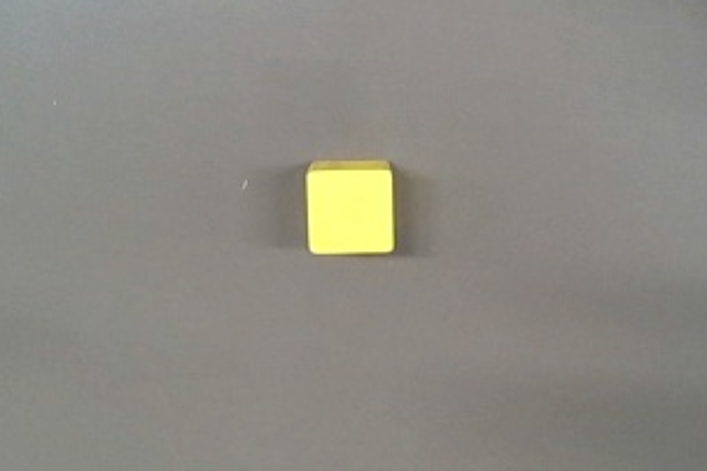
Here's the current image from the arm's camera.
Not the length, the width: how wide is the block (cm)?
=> Roughly 5.3 cm.
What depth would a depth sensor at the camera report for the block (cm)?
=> Roughly 52.9 cm.
